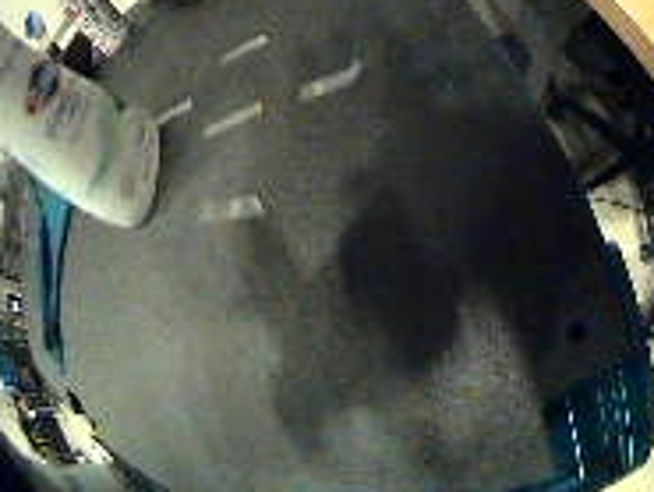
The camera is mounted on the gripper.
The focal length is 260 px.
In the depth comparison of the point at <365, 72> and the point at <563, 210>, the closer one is the point at <563, 210>.
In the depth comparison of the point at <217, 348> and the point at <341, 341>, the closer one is the point at <341, 341>.
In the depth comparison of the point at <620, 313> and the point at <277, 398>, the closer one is the point at <620, 313>.
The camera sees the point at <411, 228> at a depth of 0.11 meters.
